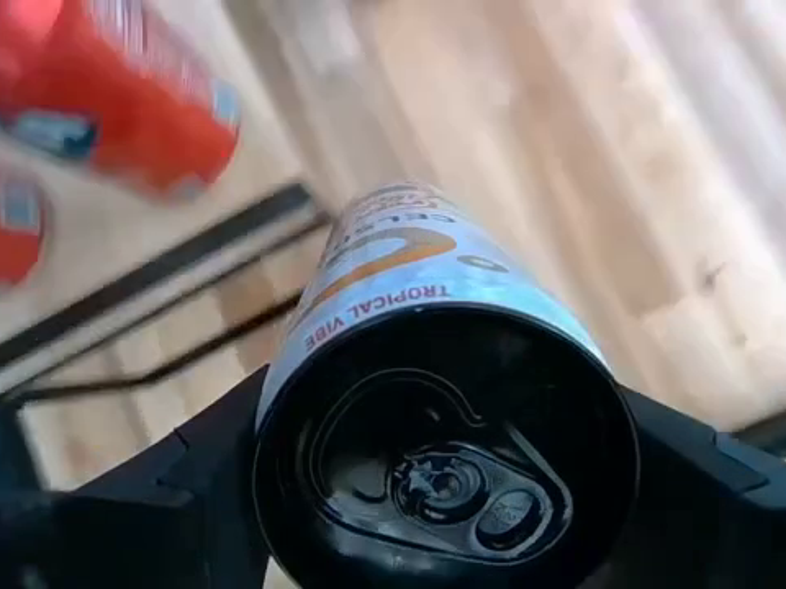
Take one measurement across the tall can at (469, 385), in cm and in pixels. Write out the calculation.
Physical size ≈ 5.0 cm
Edges: (264, 385), (616, 385)
Size in the image = 616 - 264 = 352 px
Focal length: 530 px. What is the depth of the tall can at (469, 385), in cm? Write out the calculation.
Depth = focal length × physical size / size in the image = 530 × 5.0 / 352 = 7.5 cm
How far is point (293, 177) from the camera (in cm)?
23.5
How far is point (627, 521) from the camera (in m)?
0.078
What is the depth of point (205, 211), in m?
0.235
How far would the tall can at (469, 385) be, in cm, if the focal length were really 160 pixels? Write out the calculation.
Depth = focal length × physical size / size in the image = 160 × 5.0 / 352 = 2.3 cm
